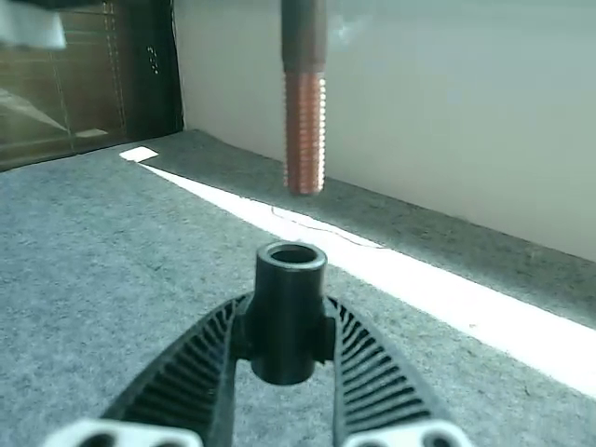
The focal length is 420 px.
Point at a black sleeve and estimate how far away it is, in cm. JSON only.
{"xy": [290, 304], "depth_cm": 10.8}
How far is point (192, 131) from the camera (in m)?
0.78
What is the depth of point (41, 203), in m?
0.50
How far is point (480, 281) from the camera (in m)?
0.39
